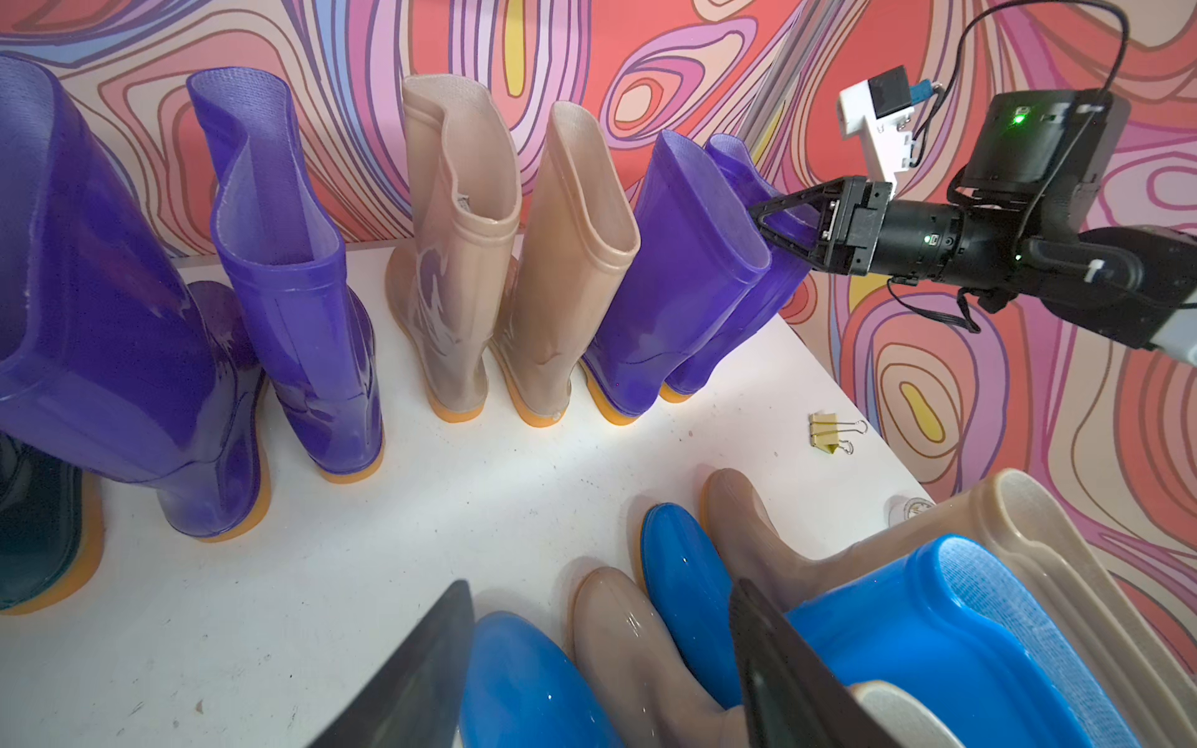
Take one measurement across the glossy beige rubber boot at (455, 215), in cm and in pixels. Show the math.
Actual size ≈ 28.5 cm
Edges: (438, 415), (467, 79)
Apparent size = √((467 - 438)² + (415 - 79)²) = 337 px
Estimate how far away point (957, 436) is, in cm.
61.2
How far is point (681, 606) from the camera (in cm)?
37.3
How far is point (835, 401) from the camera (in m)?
0.667
